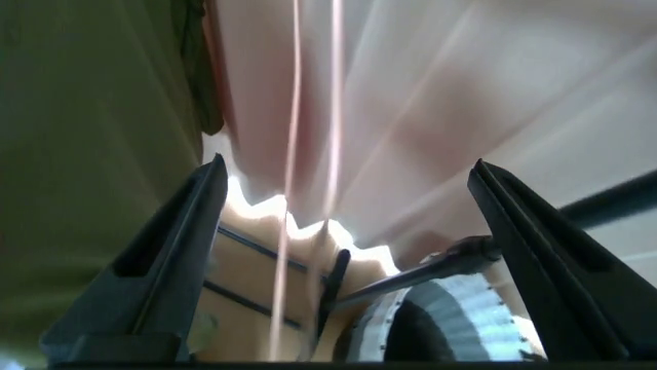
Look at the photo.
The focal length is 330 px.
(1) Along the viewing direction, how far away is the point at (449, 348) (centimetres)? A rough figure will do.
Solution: approximately 86 cm
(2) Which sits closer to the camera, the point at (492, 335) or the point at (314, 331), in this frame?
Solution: the point at (492, 335)
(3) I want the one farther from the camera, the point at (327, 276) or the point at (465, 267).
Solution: the point at (327, 276)
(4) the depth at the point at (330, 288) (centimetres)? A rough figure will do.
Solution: approximately 101 cm
